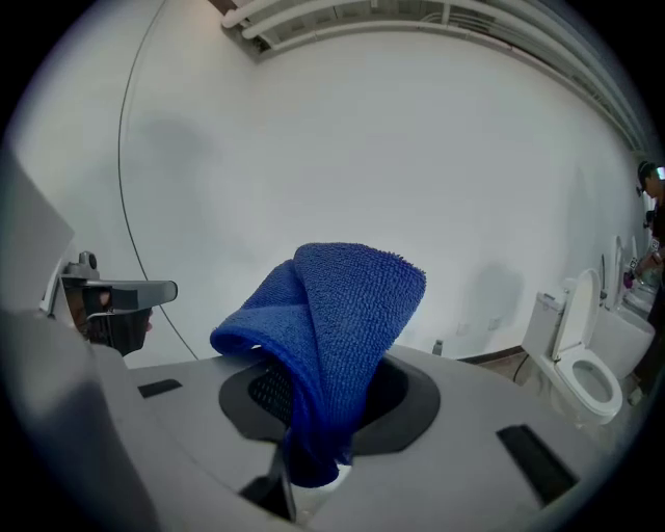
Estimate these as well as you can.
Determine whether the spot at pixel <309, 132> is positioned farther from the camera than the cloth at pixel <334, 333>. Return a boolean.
True
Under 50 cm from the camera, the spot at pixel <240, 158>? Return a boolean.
False
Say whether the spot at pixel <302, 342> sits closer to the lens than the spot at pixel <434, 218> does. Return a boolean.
True
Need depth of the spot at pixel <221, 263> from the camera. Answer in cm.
80.3 cm.
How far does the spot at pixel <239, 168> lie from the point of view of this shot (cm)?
79.7 cm.
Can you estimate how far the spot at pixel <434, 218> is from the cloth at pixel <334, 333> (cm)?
88.8 cm.
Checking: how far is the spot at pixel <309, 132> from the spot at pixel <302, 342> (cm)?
104.5 cm.
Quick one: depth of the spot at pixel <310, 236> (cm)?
88.9 cm.
